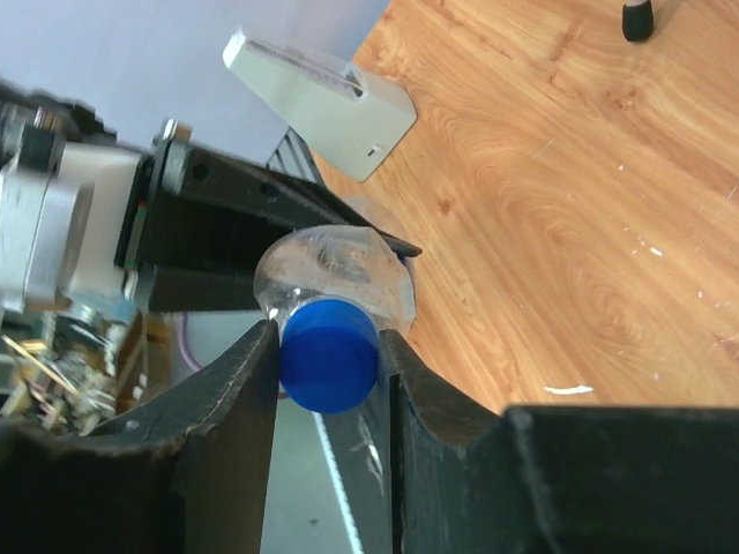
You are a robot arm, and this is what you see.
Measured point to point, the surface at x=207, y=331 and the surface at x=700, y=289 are 69.5 cm apart.
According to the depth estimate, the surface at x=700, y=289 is 29.9 cm from the camera.
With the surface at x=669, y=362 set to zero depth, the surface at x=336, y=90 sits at 21.2 cm.
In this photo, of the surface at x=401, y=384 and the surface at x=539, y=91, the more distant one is the surface at x=539, y=91.
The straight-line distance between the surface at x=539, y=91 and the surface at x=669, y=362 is 24.9 cm.
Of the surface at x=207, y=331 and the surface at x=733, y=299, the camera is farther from the surface at x=207, y=331.
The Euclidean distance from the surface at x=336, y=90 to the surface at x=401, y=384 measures 47.0 cm.
